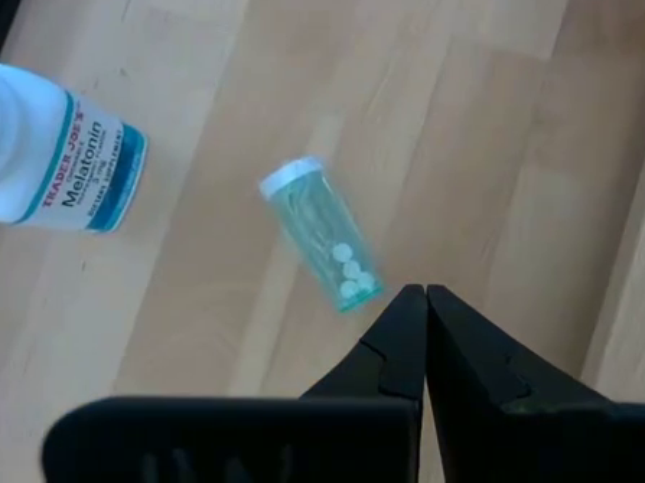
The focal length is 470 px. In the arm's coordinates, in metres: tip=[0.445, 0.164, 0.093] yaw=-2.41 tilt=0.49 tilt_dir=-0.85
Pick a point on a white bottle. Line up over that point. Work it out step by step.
White bottle: at (22, 140)
Where the gripper would land: (405, 303)
Gap right in the image ≈ -0.117 m
Gap up in the image ≈ 0.049 m
Image right, in the arm's axes = (cos(yaw), sin(yaw)) = (cos(-2.41), sin(-2.41)) = (-0.744, -0.668)
Image up, in the arm's axes = (-sin(yaw), cos(yaw)) = (0.668, -0.744)
Move = gap right × image right + gap up × image up = -0.117 × (-0.744, -0.668) + 0.049 × (0.668, -0.744) = (0.120, 0.042) m
New position = tip + move = (0.445, 0.164) + (0.120, 0.042) = (0.565, 0.206) m
Length of the move = √(0.120² + 0.042²) = 0.127 m
Lined up before moving (within 0.02 m)? 0.127 ≥ 0.02, so no
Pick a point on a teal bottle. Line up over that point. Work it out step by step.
Teal bottle: at (323, 234)
Where the gripper would land: (405, 303)
Gap right in the image ≈ -0.035 m
Gap up in the image ≈ 0.030 m
Image right, in the arm's axes = (cos(yaw), sin(yaw)) = (cos(-2.41), sin(-2.41)) = (-0.744, -0.668)
Image up, in the arm's axes = (-sin(yaw), cos(yaw)) = (0.668, -0.744)
Move = gap right × image right + gap up × image up = -0.035 × (-0.744, -0.668) + 0.030 × (0.668, -0.744) = (0.046, 0.001) m
New position = tip + move = (0.445, 0.164) + (0.046, 0.001) = (0.491, 0.165) m
Length of the move = √(0.046² + 0.001²) = 0.046 m
Lined up before moving (within 0.02 m)? 0.046 ≥ 0.02, so no
